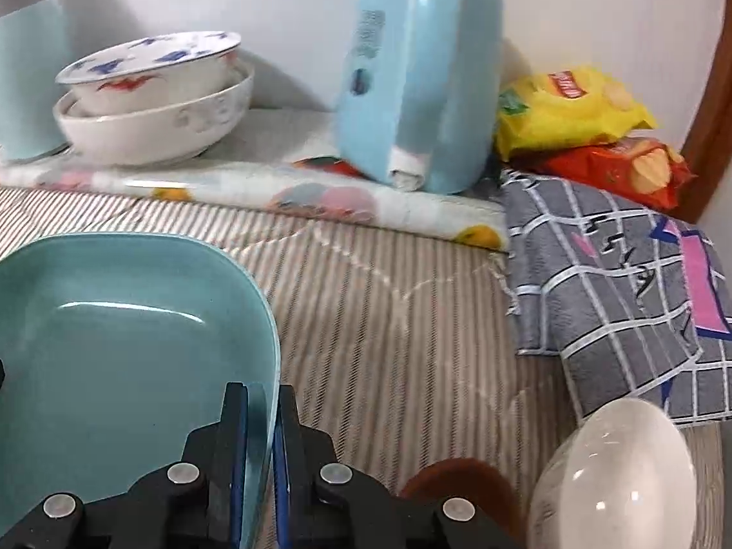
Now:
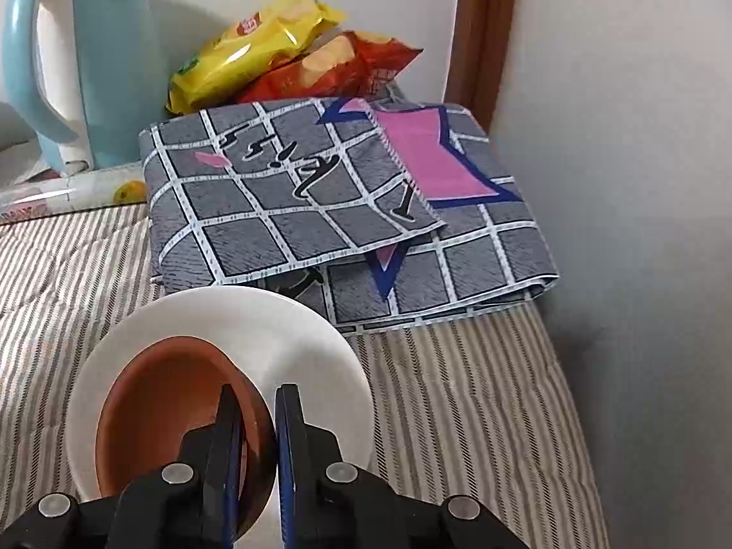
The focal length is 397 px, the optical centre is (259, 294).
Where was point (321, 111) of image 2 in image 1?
[653, 225]
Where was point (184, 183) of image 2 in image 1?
[586, 273]
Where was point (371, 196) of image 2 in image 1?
[669, 315]
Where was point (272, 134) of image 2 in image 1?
[620, 234]
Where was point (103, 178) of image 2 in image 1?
[449, 210]
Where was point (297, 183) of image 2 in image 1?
[634, 290]
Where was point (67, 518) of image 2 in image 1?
on the gripper
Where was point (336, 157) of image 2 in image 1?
[654, 271]
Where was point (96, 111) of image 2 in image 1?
[451, 127]
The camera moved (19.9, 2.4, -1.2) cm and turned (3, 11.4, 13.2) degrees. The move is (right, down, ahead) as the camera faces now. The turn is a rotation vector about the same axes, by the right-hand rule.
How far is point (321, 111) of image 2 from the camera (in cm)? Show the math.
Match in image 1: (653, 225)
Lens distortion: too large to triangulate
Depth ≈ 25.7 cm
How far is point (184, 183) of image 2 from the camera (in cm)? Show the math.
Match in image 1: (586, 273)
Lens distortion: too large to triangulate
Depth ≈ 23.2 cm
